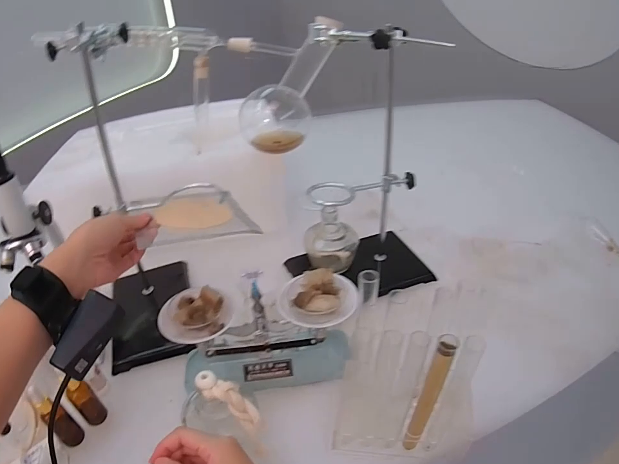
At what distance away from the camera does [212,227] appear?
39.2 cm

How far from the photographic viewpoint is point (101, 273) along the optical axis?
12.14 inches

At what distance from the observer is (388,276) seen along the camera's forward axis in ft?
1.849

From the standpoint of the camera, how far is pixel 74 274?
0.279m

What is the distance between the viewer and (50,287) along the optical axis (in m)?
0.251

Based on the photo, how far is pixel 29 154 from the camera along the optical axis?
952mm

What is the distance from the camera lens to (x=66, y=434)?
337 millimetres

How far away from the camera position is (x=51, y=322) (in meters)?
0.250

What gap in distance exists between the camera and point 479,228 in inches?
26.34

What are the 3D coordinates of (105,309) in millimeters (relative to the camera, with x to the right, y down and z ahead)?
(-156, 58, 272)
